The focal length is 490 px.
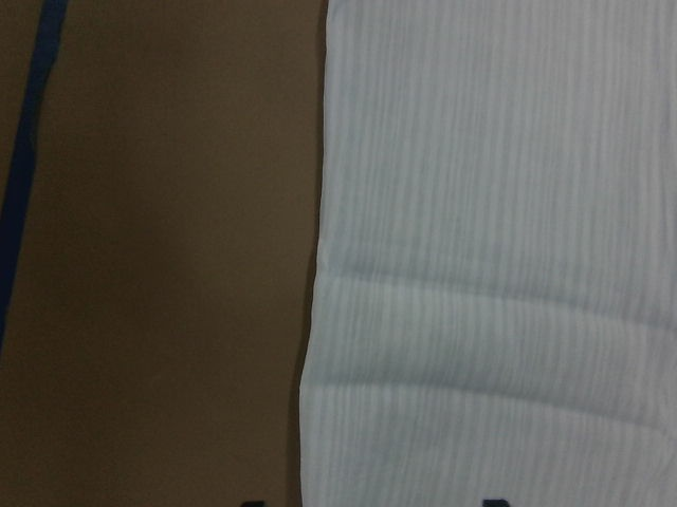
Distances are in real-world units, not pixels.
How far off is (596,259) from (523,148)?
55mm

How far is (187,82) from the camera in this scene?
198 millimetres

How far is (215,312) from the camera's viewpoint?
0.638ft

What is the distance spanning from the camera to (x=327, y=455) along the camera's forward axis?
191 millimetres

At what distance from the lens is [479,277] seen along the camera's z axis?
20.1 cm

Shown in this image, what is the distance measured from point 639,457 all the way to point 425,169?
147mm

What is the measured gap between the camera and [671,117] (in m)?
0.208

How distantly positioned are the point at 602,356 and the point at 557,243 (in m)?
0.049

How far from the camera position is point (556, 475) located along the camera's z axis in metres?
0.197

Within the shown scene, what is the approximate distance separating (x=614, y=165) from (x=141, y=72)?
198 millimetres

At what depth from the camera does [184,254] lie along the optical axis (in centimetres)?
19.5

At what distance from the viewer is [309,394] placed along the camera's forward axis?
0.191 m

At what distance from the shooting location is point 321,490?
19.0 cm

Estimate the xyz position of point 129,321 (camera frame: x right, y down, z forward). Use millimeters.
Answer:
(-82, 26, 192)

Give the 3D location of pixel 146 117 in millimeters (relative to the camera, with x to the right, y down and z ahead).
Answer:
(-77, -56, 197)

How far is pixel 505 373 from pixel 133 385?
146 mm

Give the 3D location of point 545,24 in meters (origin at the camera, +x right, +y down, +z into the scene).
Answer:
(0.087, -0.098, 0.208)

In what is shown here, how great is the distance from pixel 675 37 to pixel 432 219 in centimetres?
13.3
